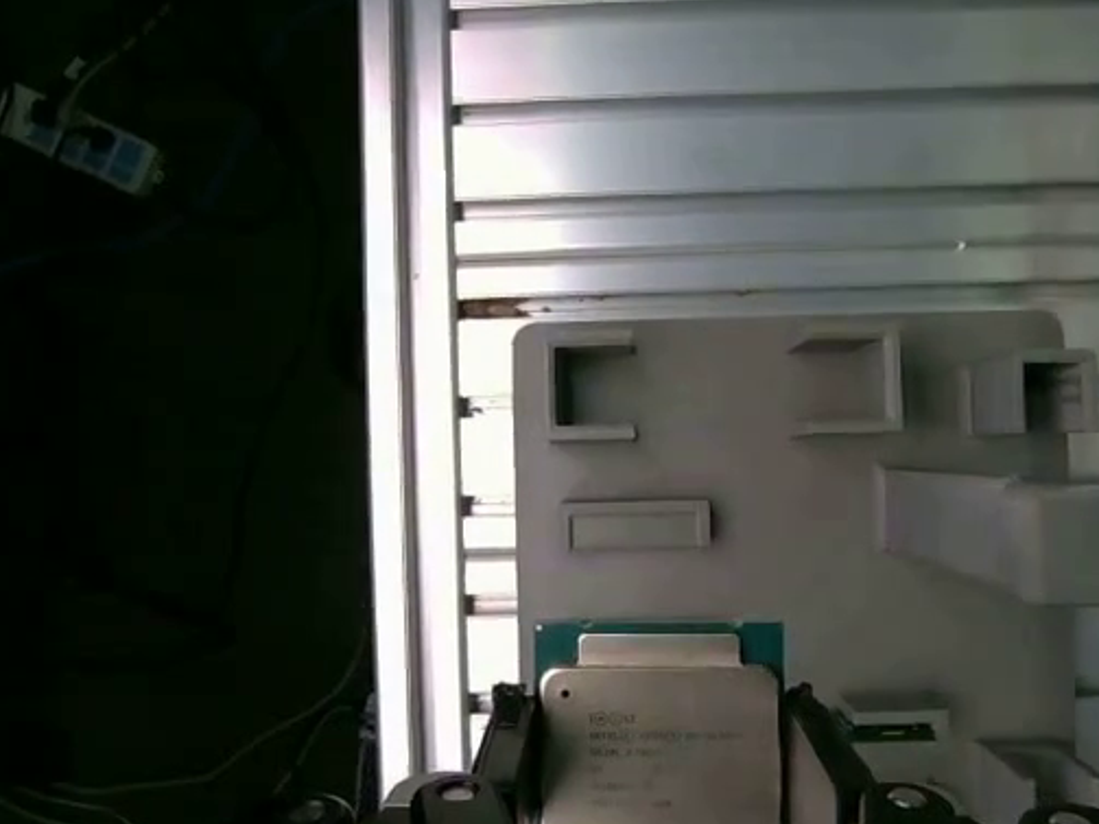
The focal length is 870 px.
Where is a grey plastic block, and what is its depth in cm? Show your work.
Position in the image: (1027, 392)
Edge pixels: (964, 392), (1097, 392)
Span in the image = 1097 - 964 = 133 px
Actual span: about 4.6 cm
Depth = focal length * actual span / span in the image = 870 * 4.6 / 133 = 30.1 cm
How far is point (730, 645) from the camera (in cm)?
15.7
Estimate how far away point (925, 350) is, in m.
0.340
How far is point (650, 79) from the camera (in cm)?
35.0
